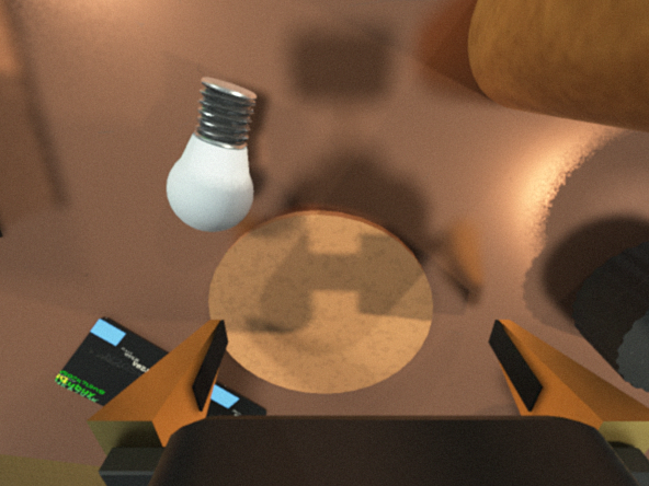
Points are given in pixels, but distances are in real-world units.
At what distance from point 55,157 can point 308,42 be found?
87 mm

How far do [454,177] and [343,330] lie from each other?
6.9 centimetres

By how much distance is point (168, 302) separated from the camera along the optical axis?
12.9cm

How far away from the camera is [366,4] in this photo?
3.29 inches

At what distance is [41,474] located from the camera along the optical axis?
1.36m

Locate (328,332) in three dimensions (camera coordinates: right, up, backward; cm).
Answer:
(0.2, -3.6, -12.7)

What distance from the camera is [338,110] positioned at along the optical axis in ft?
0.31

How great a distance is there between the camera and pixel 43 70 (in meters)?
0.09

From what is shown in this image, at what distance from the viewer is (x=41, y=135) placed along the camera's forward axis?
10.2 centimetres

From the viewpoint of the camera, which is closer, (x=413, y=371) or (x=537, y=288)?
(x=537, y=288)

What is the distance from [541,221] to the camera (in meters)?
0.11

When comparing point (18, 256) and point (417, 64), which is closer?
point (417, 64)

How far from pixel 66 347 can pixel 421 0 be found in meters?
0.18

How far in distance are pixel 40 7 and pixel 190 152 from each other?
56mm

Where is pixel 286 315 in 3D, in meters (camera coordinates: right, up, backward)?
(-0.014, -0.028, -0.125)

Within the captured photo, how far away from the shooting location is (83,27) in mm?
89
